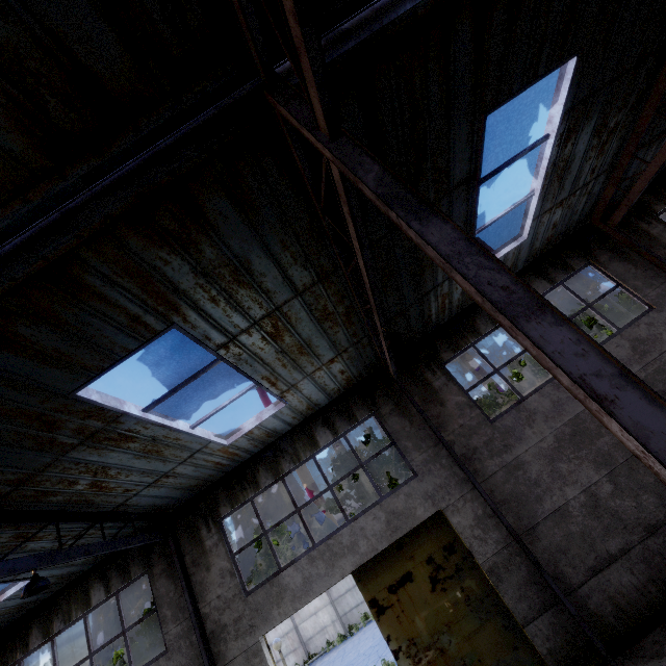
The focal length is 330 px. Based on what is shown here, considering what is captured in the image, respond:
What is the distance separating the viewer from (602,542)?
24.7 ft

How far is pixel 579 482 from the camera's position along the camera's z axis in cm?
805

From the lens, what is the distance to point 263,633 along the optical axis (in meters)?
8.38

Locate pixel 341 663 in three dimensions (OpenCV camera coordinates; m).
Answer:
(0.46, 17.04, 17.17)

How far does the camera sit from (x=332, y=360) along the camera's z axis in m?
8.62

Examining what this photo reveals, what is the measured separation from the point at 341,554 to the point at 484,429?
4.99 m

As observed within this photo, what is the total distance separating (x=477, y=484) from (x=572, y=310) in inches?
1210

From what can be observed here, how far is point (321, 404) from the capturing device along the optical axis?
1013 cm

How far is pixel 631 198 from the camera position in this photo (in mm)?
9078

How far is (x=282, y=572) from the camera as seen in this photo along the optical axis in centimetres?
880

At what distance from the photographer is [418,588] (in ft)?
26.8

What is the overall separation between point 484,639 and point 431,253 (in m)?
9.53

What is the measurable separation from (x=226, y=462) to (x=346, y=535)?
389cm

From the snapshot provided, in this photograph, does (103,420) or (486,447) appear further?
(486,447)

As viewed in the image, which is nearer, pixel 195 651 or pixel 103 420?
pixel 103 420

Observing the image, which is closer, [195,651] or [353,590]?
[195,651]

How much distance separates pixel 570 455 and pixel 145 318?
9.90 metres

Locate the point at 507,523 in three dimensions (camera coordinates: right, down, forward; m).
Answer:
(4.12, 4.51, 7.87)

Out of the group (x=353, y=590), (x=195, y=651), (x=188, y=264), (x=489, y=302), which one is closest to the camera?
(x=489, y=302)

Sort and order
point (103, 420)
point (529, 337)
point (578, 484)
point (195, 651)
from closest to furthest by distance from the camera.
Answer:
point (529, 337)
point (103, 420)
point (578, 484)
point (195, 651)

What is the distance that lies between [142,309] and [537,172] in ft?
28.2

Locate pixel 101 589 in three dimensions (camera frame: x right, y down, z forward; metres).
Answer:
(-6.77, 7.50, 9.73)

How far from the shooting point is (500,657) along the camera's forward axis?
7355 mm
